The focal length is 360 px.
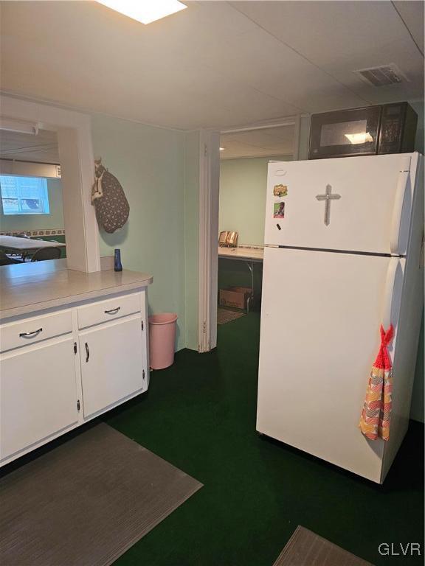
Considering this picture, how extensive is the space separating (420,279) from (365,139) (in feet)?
2.74

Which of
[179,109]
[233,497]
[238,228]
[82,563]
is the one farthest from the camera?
[238,228]

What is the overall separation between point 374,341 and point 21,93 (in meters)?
2.45

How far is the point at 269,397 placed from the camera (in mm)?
2248

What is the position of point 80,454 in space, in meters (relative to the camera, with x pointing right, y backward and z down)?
(-0.79, -2.18, 1.03)

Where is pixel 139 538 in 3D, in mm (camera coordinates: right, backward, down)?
(-330, -1649, 1162)

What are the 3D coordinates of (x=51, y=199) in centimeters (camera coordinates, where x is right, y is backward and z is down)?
(-338, -761, -176)

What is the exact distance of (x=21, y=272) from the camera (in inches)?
106

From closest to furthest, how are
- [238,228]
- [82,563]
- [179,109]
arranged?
[82,563] → [179,109] → [238,228]

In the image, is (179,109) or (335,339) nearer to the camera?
(335,339)

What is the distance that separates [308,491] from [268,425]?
0.44m

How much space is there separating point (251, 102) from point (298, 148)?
1.79ft

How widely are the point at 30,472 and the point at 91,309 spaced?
0.96 metres

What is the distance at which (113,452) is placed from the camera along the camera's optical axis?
7.24 feet

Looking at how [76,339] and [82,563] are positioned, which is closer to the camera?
[82,563]

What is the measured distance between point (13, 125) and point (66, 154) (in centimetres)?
38

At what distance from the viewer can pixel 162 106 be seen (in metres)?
2.41

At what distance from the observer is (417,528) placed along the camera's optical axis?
171 cm

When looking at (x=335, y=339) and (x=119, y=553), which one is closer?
(x=119, y=553)

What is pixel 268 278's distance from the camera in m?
2.12

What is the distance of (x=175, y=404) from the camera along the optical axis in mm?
2732

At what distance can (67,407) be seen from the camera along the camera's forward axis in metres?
2.19

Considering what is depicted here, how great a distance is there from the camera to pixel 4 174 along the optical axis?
21.1 ft
